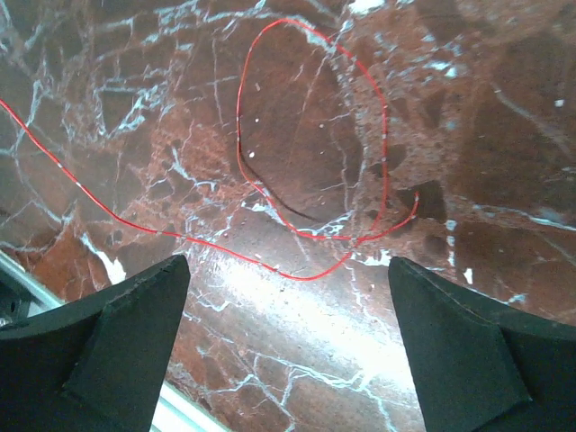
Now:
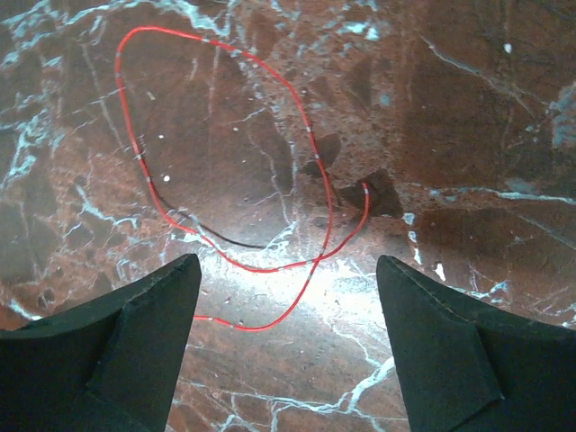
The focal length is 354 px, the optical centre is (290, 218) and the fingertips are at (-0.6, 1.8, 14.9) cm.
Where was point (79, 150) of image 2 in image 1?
[184, 119]
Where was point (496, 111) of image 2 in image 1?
[541, 150]
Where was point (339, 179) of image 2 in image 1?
[399, 182]
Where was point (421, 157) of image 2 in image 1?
[471, 177]
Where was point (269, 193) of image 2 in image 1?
[336, 182]
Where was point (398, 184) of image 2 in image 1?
[447, 195]
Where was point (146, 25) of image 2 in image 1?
[269, 33]
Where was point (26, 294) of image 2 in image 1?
[98, 231]
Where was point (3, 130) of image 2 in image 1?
[125, 91]
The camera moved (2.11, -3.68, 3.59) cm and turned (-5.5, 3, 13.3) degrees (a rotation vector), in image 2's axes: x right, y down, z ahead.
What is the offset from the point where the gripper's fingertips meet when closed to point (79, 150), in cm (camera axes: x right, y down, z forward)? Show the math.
Match in image 1: (184, 119)
Lens distortion: small
Without the rotation = (184, 119) rotated by (5.5, -3, -13.3) degrees = (135, 110)
Disparity in x = 135 − 79 = 56 px
Pixels from centre = 135 − 290 = -155 px
Depth = (focal length × move right − pixels from centre × move ahead) / disparity = (354 × 2.11 − (-155) × 3.59) / 56 = (746.94 − (-556.45)) / 56 = 1303.39 / 56 = 23.3 cm
Right of the camera ≈ -14.1 cm
Down from the camera ≈ -4.5 cm
Offset = (right, down, depth) − fingertips = (-14.1, -4.5, 23.3) − (-0.6, 1.8, 14.9) = (-13.5, -6.3, 8.4) cm
If I closed now, would that point be between the fingertips? no
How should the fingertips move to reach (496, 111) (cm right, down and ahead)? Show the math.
Match in image 1: (541, 150)
Lens distortion: small
Without the rotation = (541, 150) rotated by (5.5, -3, -13.3) degrees = (496, 63)
Disparity in y = 63 − 111 = -48 px
Pixels from centre = 63 − 218 = -155 px
Depth = (focal length × move down − pixels from centre × move ahead) / disparity = (354 × (-3.68) − (-155) × 3.59) / (-48) = (-1302.72 − (-556.45)) / (-48) = -746.27 / (-48) = 15.5 cm
Right of the camera = (x − centre x) × depth / focal length = (496 − 290) × 15.5 / 354 = 9.0 cm
Down from the camera = (y − centre y) × depth / focal length = (111 − 218) × 15.5 / 354 = -4.7 cm
Offset = (right, down, depth) − fingertips = (9.0, -4.7, 15.5) − (-0.6, 1.8, 14.9) = (9.6, -6.5, 0.6) cm
If I closed now, would that point be between the fingertips? no
